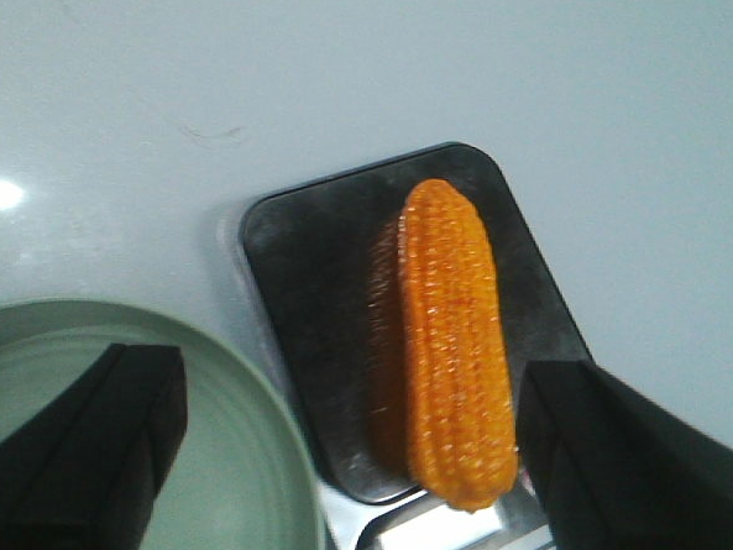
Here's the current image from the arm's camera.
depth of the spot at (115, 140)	30.0 cm.
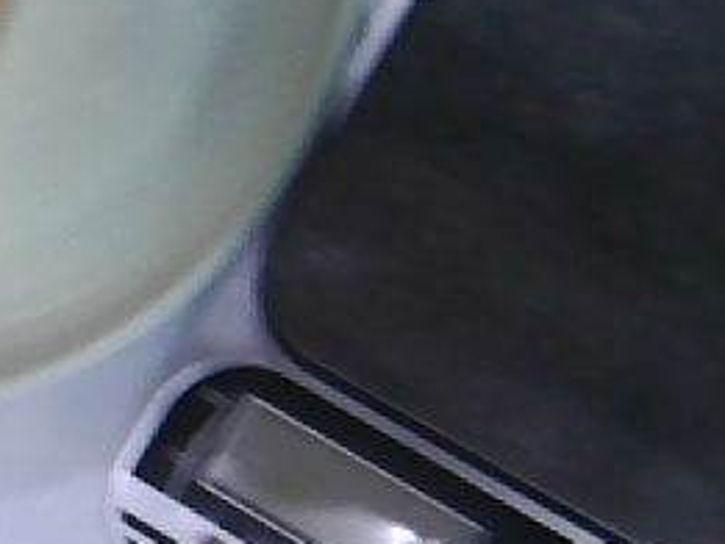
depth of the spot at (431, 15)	25.6 cm.
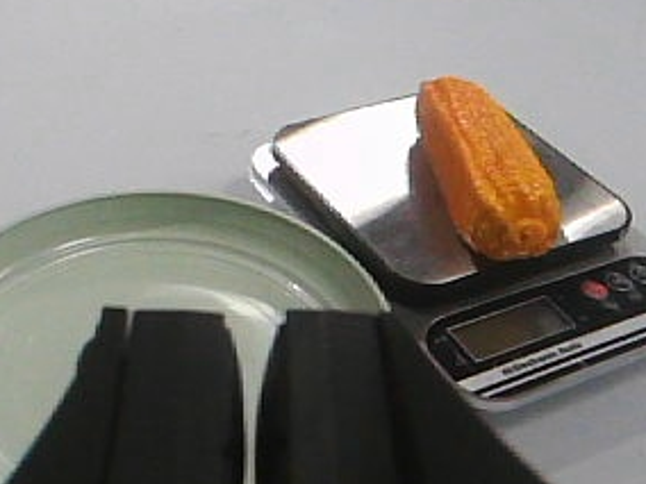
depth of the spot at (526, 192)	48.5 cm.
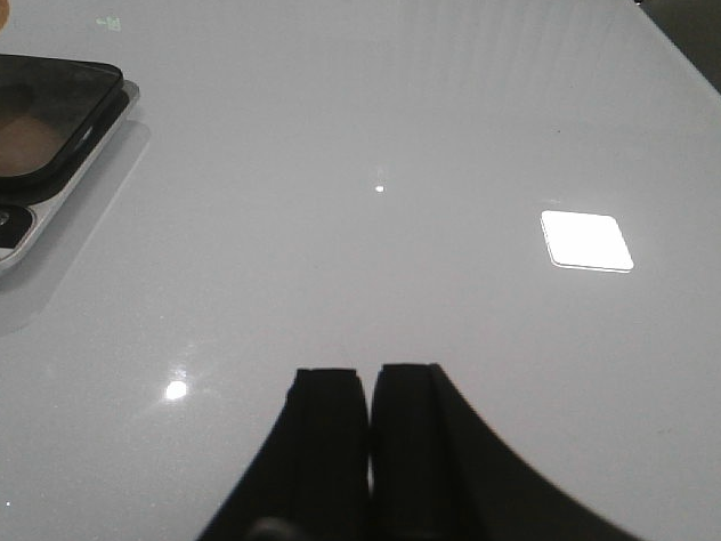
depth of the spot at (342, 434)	9.0 cm.
